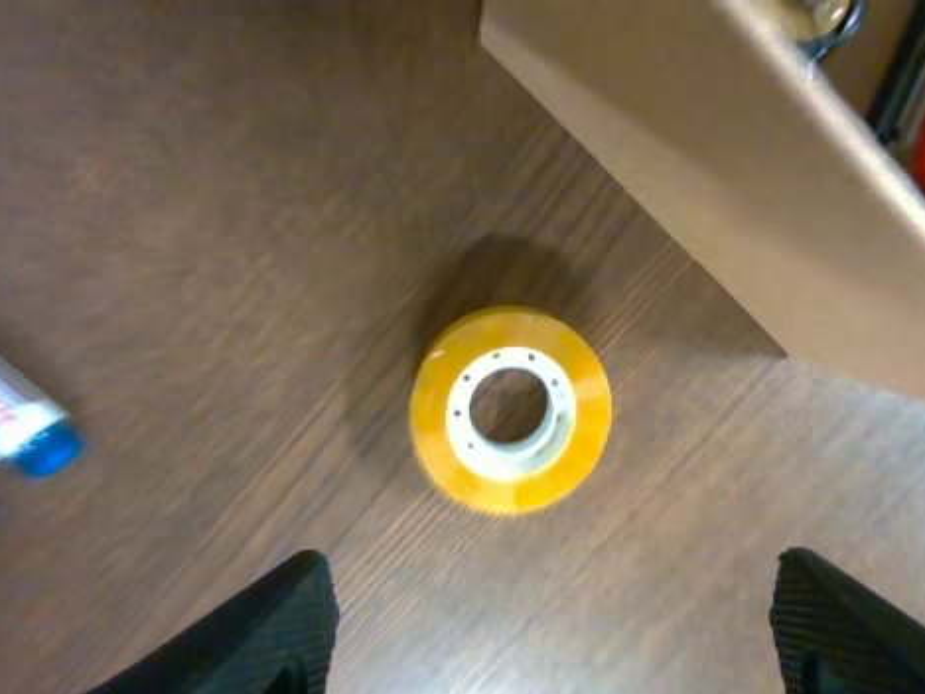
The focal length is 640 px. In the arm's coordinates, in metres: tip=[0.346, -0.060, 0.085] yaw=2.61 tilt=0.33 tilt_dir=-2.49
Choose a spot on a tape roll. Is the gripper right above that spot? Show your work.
Tape roll: pixel (513, 476)
Spot straight below the gripper: (516, 419)
Error right in the image ≈ -0.001 m
Error up in the image ≈ -0.011 m
Image right, in the arm's axes = (cos(yaw), sin(yaw)) = (cos(2.61), sin(2.61)) = (-0.862, 0.507)
Image up, in the arm's axes = (-sin(yaw), cos(yaw)) = (-0.507, -0.862)
Move = error right × image right + error up × image up = -0.001 × (-0.862, 0.507) + (-0.011) × (-0.507, -0.862) = (0.006, 0.009) m
Target = tip + move = (0.346, -0.060) + (0.006, 0.009) = (0.352, -0.051) m
Length of the move = √(0.006² + 0.009²) = 0.011 m
Lined up (within 0.02 m)? 0.011 < 0.02, so yes
